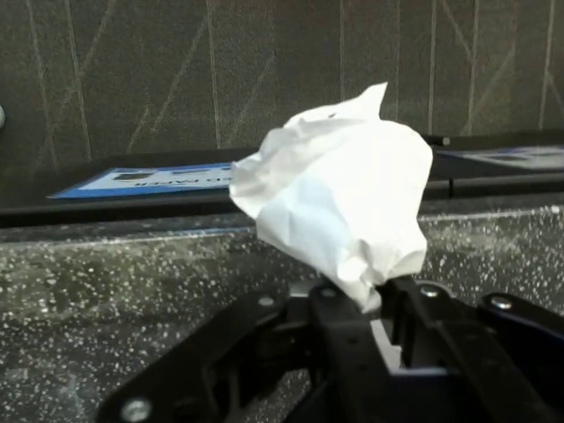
How much distance separates the camera from the crumpled white paper wad at 342,194 in centimetres?
13.9 cm
As seen in the photo, which lies farther from the camera: the surface at 372,294 or the surface at 326,30?
the surface at 326,30
What is the true 3D distance from the crumpled white paper wad at 342,194 to the surface at 388,369 in centimetres?
6.2 cm
